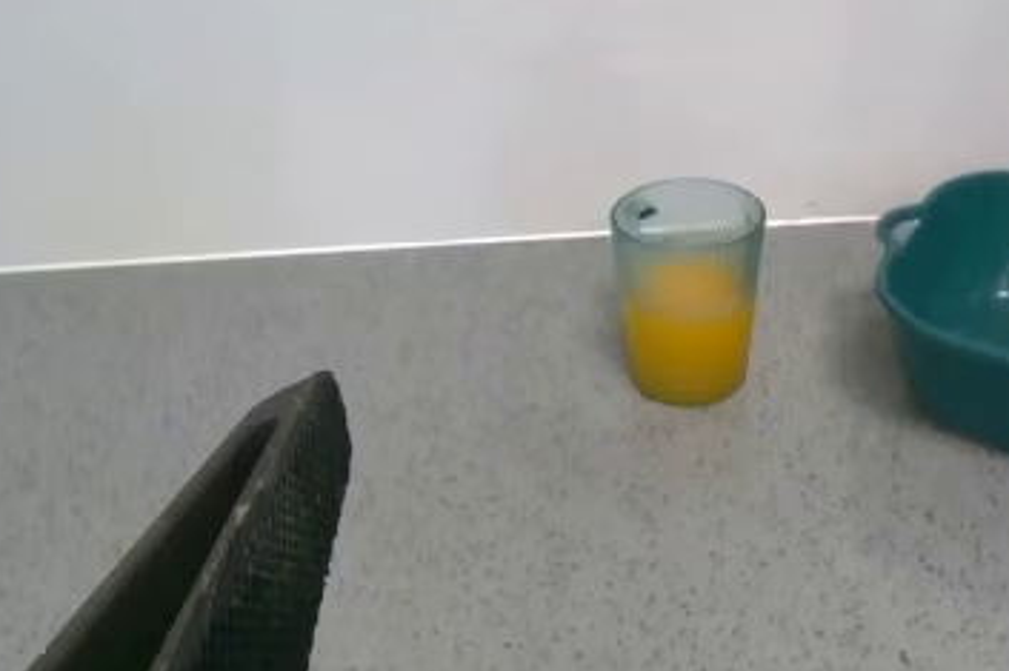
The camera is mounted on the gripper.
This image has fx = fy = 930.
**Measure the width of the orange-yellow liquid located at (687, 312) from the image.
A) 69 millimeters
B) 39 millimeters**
A

